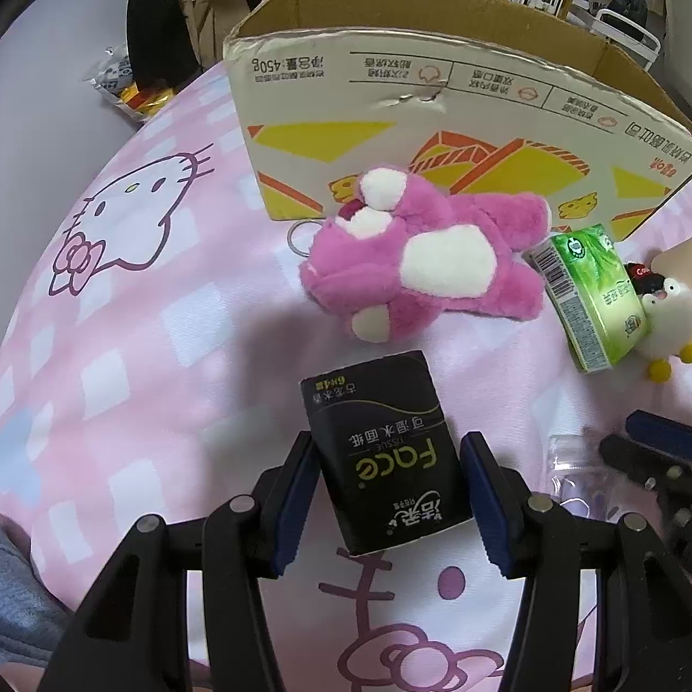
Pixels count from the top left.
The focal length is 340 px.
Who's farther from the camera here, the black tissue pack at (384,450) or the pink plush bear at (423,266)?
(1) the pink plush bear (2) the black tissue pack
1
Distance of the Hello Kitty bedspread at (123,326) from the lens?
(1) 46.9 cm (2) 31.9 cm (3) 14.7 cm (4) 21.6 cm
3
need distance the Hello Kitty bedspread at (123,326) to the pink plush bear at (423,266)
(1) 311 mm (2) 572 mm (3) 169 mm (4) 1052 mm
3
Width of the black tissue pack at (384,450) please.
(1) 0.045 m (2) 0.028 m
1
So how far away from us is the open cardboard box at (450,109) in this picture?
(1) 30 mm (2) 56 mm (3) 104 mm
3
